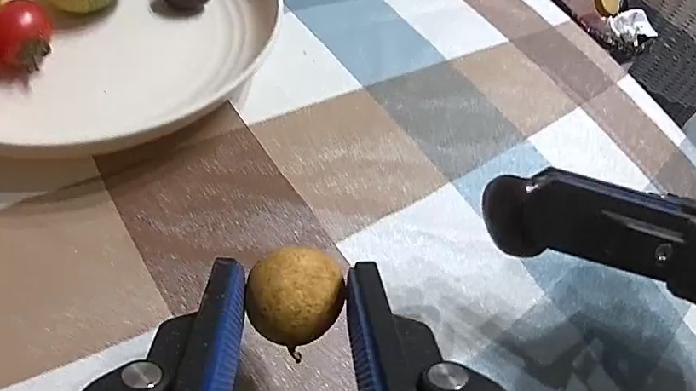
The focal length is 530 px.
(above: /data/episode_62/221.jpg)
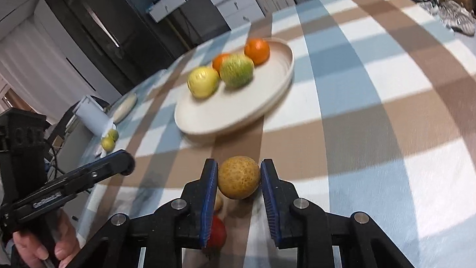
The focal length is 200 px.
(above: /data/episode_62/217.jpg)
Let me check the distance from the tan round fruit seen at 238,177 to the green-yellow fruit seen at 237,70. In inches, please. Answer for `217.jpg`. That's roughly 7.0 inches.
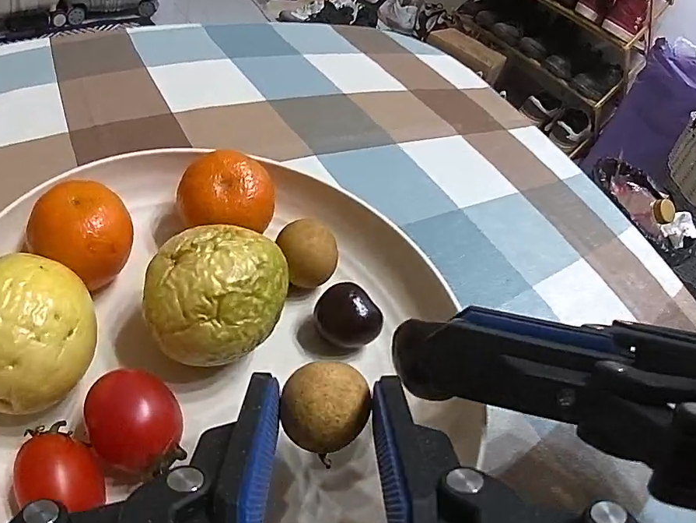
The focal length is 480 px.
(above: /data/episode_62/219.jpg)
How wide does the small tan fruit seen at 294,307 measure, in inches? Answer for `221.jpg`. It measures about 0.9 inches.
